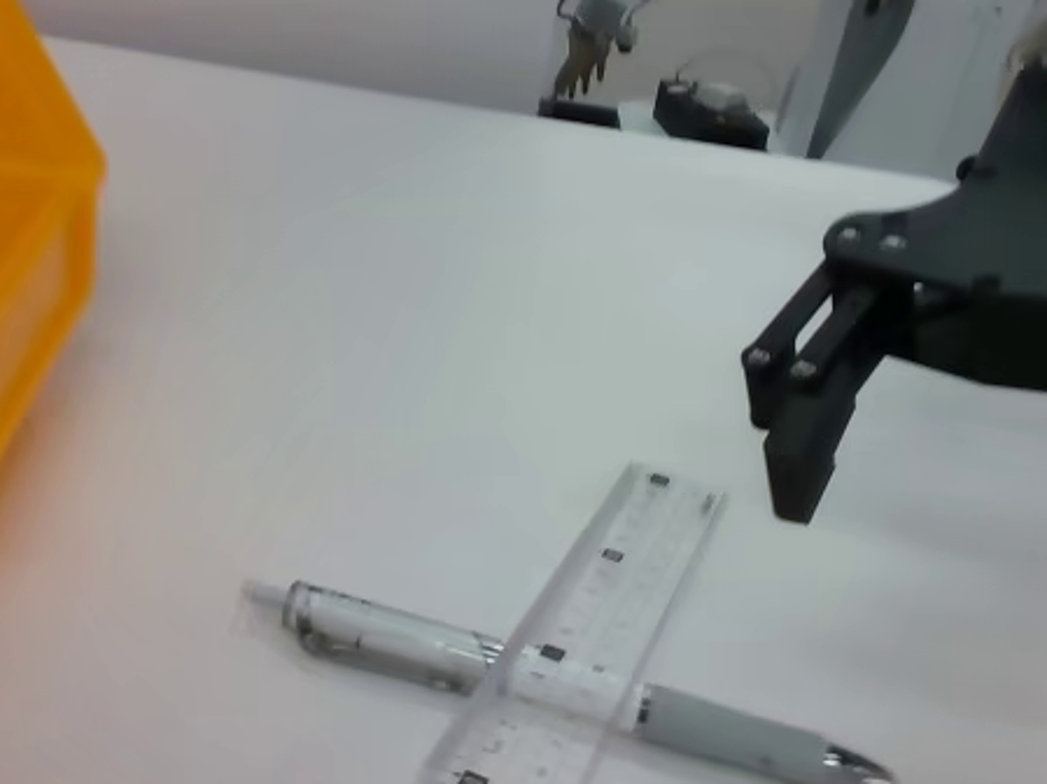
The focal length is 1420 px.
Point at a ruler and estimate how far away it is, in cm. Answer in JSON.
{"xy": [521, 752], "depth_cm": 30.6}
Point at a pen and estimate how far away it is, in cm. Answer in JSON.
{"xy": [355, 631], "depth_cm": 32.0}
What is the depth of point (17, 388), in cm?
34.2
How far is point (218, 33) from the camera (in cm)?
67.5
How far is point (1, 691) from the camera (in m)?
0.301
